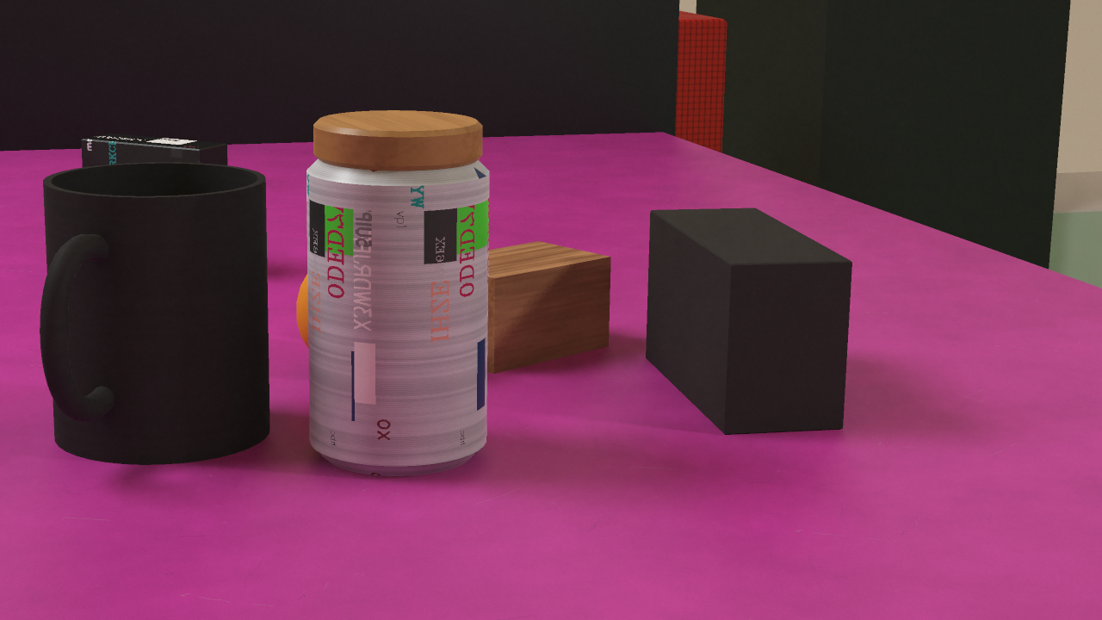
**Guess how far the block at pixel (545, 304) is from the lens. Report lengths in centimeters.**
89.2 cm

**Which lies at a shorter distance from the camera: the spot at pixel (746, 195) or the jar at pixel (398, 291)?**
The jar at pixel (398, 291)

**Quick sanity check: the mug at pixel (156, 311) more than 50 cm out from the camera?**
Yes

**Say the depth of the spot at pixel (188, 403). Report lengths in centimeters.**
73.1 cm

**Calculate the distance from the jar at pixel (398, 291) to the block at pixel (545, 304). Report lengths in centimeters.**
19.8 cm

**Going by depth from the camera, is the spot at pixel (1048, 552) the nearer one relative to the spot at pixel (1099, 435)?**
Yes

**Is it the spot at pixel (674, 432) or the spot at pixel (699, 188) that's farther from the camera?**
The spot at pixel (699, 188)

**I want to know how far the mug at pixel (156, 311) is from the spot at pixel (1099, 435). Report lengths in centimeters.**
40.0 cm

